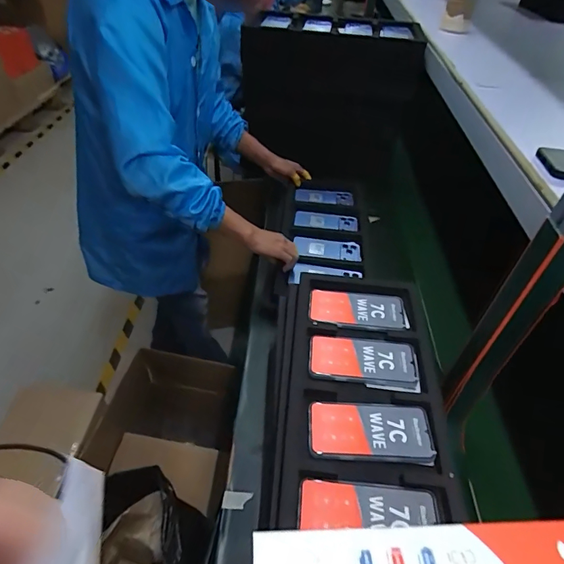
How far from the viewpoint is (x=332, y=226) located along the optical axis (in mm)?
1082

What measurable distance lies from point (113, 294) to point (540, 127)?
1.784 metres

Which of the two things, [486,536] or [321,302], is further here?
[321,302]

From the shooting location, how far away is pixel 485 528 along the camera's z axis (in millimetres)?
212

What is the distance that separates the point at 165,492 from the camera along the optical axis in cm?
79.6

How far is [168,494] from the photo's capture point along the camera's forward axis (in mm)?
796

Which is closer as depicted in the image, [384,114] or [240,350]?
[384,114]

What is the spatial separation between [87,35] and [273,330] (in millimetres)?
648

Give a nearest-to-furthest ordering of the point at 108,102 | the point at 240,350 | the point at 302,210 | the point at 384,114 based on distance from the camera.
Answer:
the point at 108,102
the point at 302,210
the point at 384,114
the point at 240,350

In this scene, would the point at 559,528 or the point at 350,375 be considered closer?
the point at 559,528

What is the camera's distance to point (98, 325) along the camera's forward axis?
1.906 metres

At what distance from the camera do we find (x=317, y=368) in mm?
633

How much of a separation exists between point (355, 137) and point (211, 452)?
120.2 centimetres

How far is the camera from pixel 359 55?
112.3 centimetres

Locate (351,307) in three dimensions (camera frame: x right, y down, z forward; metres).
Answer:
(0.123, 0.046, 0.726)

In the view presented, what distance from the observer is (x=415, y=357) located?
65.4cm

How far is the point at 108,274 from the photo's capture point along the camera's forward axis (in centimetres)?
111.7

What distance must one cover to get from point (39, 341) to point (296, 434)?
5.713 feet

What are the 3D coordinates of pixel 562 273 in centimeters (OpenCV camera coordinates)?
(33.0, -1.0, 48.2)

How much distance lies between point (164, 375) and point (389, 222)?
2.903ft

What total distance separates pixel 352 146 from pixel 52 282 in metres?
1.588

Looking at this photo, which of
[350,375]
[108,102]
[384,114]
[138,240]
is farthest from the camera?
[384,114]

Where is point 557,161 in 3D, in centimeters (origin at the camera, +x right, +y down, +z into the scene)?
(41.5, -18.2, 61.7)
